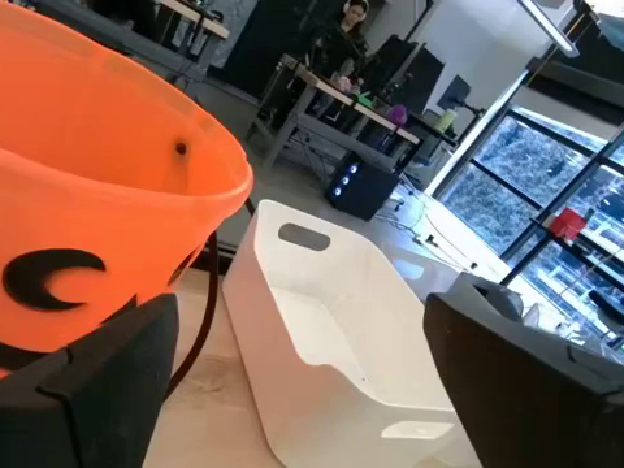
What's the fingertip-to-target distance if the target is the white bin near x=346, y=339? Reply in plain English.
Right now, the white bin near x=346, y=339 is 304 mm from the gripper tips.
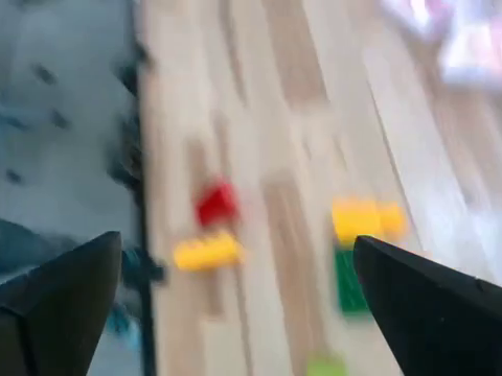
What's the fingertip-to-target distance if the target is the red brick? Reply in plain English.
Right now, the red brick is 265 mm from the gripper tips.
